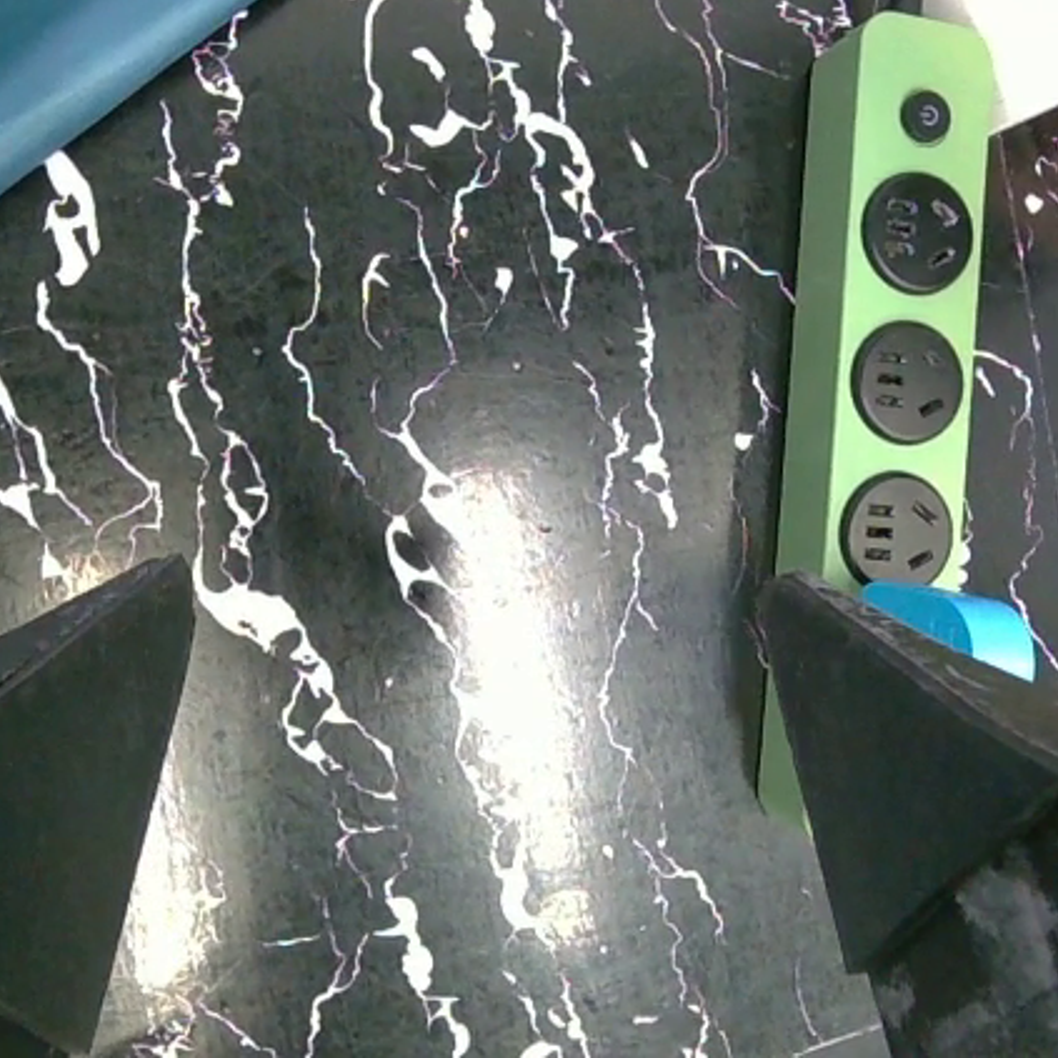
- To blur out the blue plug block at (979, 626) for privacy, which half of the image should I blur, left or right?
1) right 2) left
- 1
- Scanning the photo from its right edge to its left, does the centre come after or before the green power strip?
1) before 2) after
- 2
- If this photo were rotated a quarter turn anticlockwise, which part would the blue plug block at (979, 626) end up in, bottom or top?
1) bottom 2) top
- 2
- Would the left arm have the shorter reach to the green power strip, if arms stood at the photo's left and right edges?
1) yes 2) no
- 2
